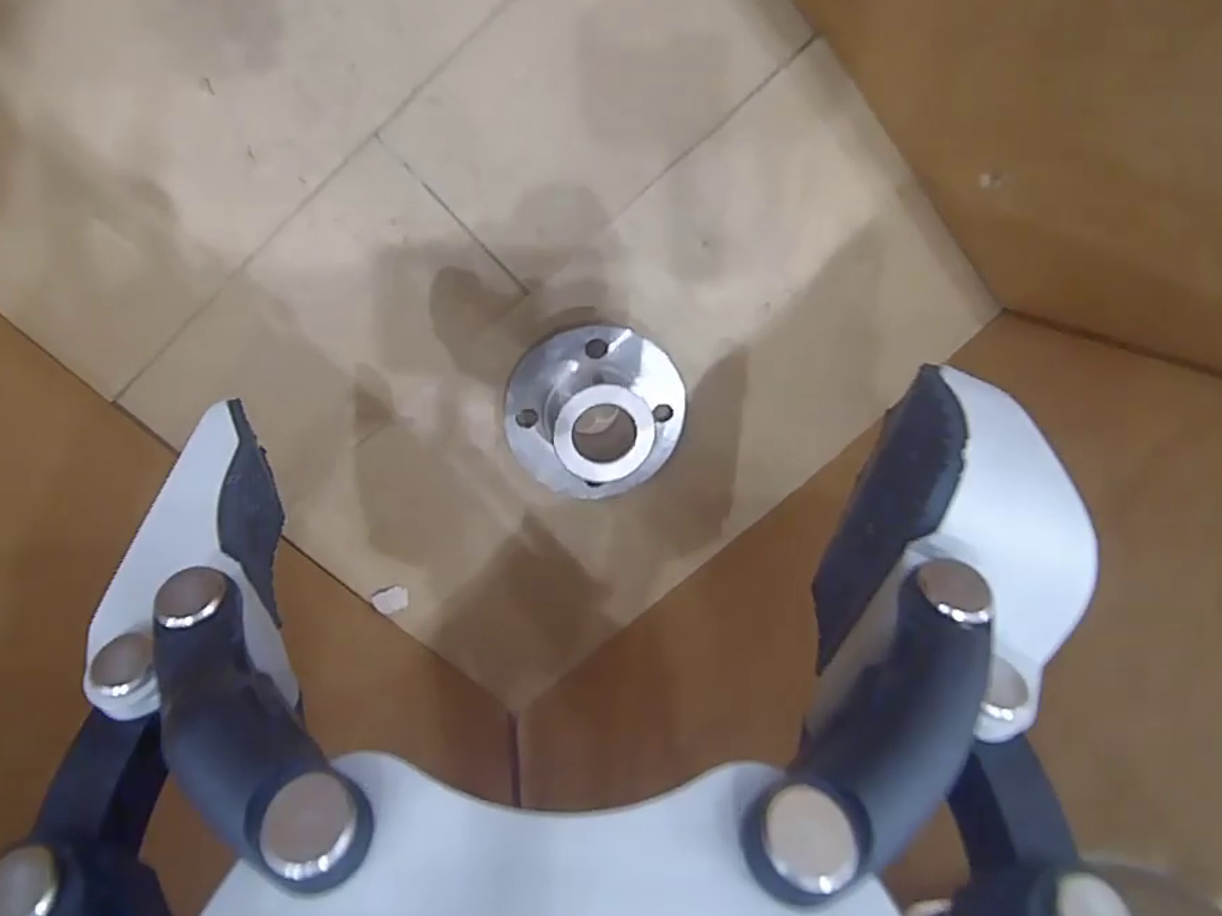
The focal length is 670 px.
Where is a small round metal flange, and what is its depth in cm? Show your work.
Position in the image: (546, 384)
Edges: (512, 451), (675, 369)
Size in the image = √((675 − 512)² + (451 − 369)²) = 182 px
True size ≈ 5.6 cm
Depth = focal length × true size / size in the image = 670 × 5.6 / 182 = 20.6 cm
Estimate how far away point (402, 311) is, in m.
0.194
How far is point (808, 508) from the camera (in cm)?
21.6
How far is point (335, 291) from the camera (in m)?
0.190
